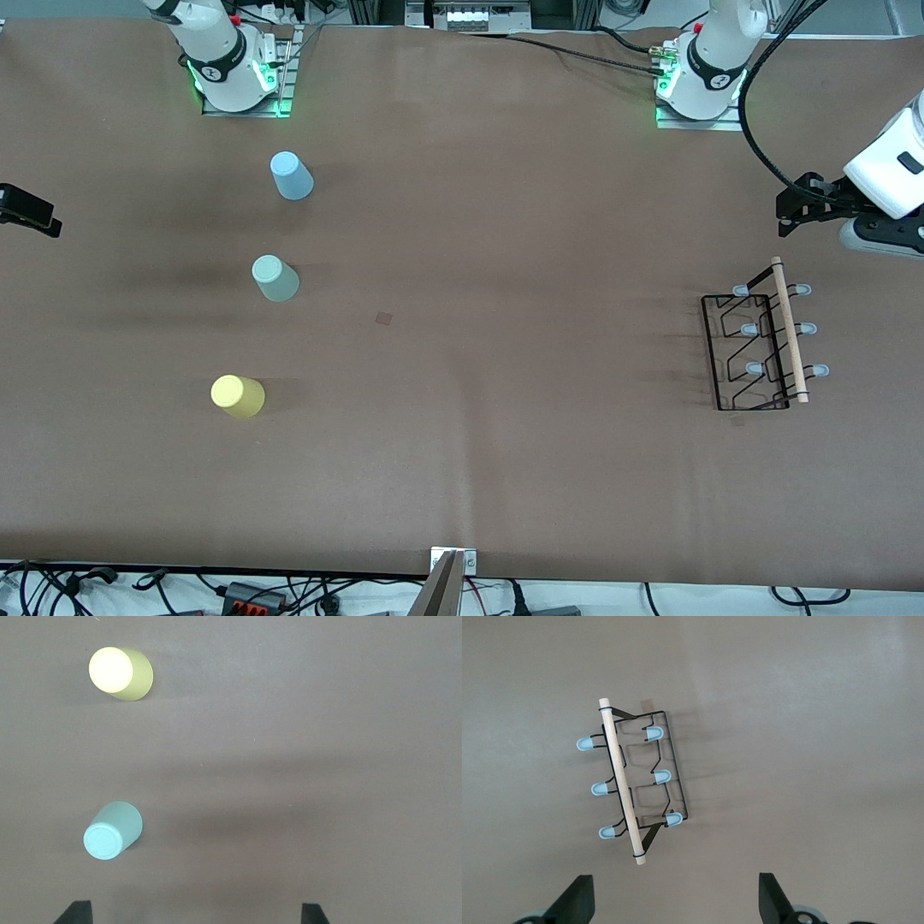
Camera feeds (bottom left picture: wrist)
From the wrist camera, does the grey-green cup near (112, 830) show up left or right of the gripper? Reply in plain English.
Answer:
Compared with the jaws, the grey-green cup near (112, 830) is off to the left.
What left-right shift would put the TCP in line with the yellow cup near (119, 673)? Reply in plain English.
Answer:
To be in line with the yellow cup near (119, 673), the fingertips should slide 11.9 centimetres left.
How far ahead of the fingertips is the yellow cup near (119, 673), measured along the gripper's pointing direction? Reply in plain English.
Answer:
In the pointing direction, the distance still to close between the jaws and the yellow cup near (119, 673) is 30.9 centimetres.
